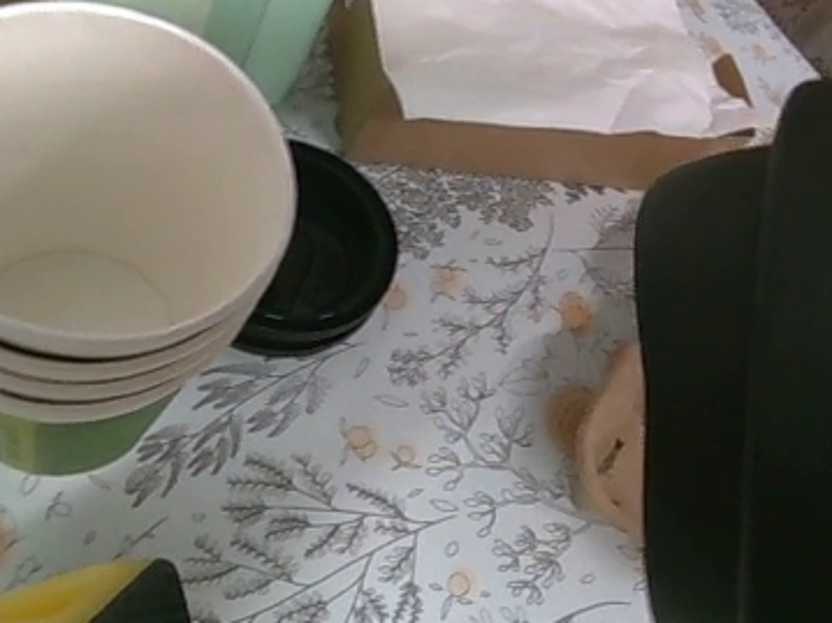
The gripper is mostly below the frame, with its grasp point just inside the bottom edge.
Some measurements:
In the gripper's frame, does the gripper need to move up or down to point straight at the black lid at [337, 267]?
Down

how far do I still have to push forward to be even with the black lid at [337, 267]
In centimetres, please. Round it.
26 cm

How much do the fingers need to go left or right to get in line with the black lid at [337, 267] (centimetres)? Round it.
Left by 6 cm

